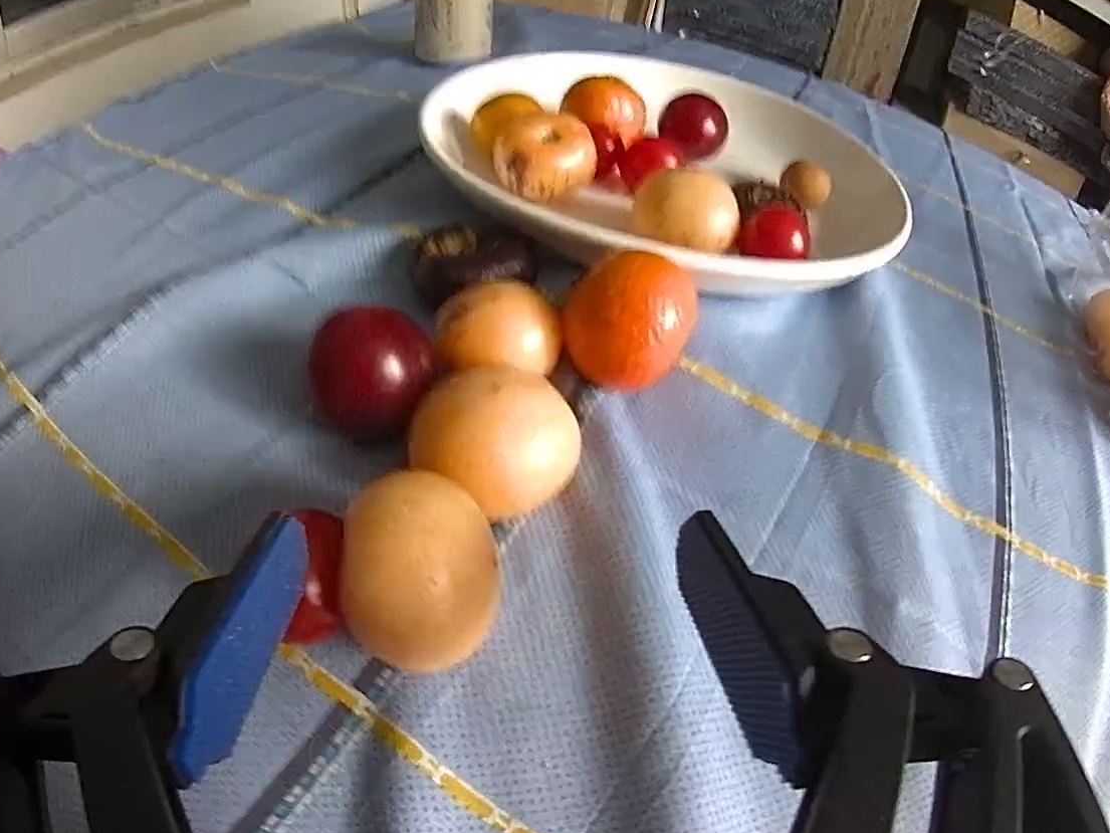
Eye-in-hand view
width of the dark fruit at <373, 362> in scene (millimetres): 35
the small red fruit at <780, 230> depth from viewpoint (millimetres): 220
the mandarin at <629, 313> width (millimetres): 39
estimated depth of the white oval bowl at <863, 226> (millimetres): 264
